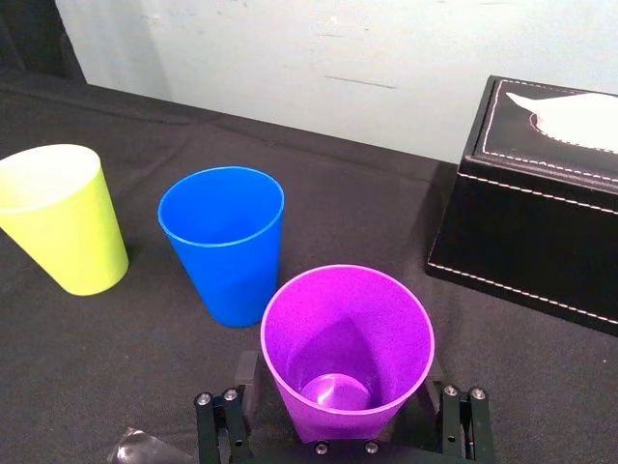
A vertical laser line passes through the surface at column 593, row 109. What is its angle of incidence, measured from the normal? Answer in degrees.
~17 degrees
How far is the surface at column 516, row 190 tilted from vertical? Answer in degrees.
~4 degrees
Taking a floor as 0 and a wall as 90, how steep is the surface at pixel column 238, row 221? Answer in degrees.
~86 degrees
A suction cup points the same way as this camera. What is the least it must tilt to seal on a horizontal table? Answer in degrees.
~47 degrees
